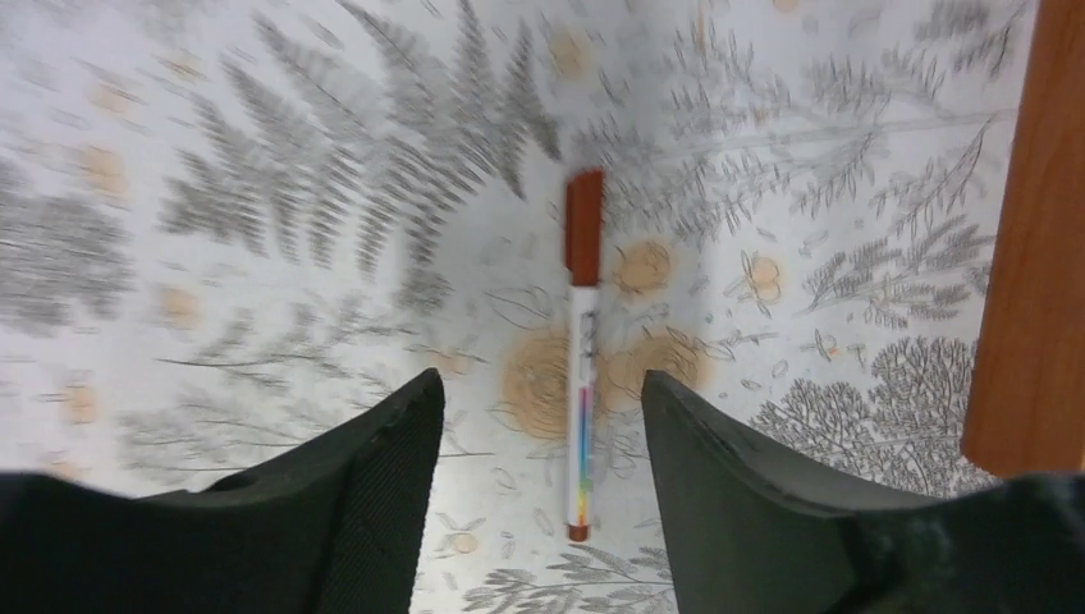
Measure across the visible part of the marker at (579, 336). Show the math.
Real size ≈ 14.1 cm
Opposite edges: (573, 541), (585, 172)
Size in the image = √((585 − 573)² + (541 − 172)²) = 369 px
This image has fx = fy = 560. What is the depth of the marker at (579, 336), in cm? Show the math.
Depth = focal length × real size ÷ size in the image = 560 × 14.1 ÷ 369 = 21.4 cm
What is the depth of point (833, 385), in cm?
21.0
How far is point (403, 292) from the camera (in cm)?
21.2
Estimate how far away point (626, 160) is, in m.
0.20
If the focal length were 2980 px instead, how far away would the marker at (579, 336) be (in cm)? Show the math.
Depth = focal length × real size ÷ size in the image = 2980 × 14.1 ÷ 369 = 113.9 cm
